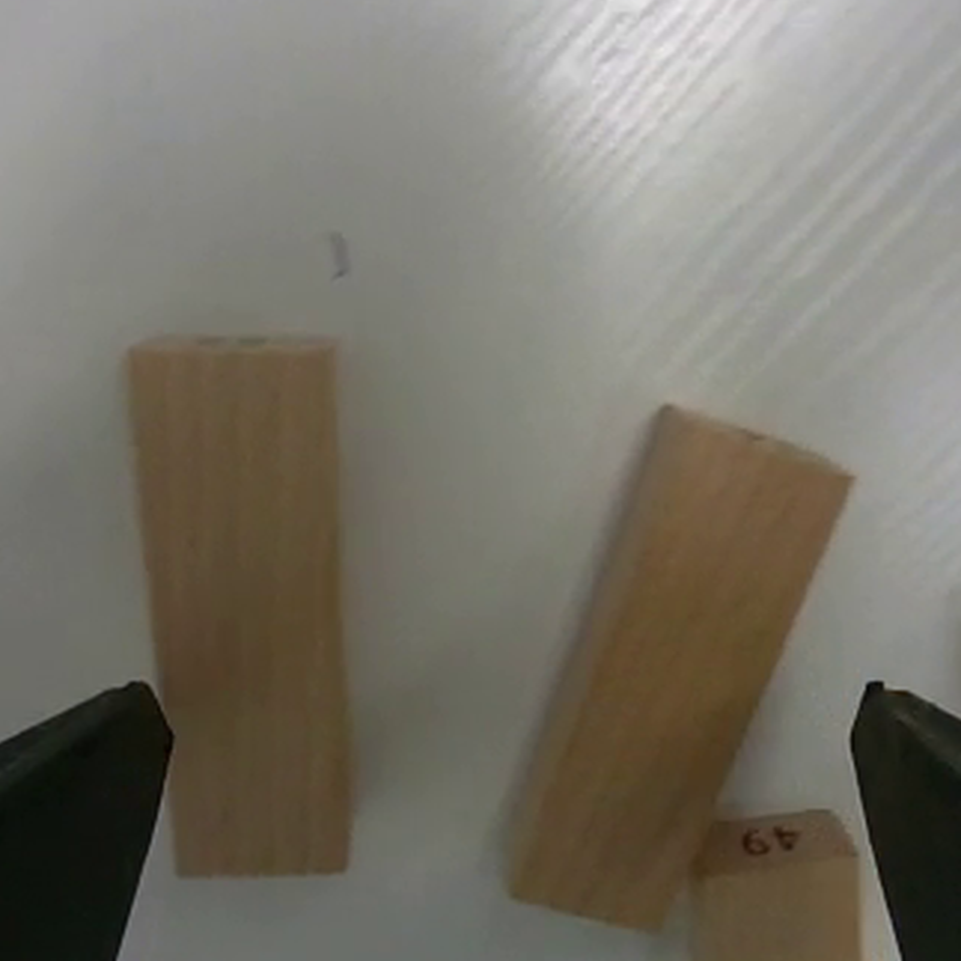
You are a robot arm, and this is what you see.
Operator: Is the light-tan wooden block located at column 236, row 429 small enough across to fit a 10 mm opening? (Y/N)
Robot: N.
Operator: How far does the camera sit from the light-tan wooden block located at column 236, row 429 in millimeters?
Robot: 144
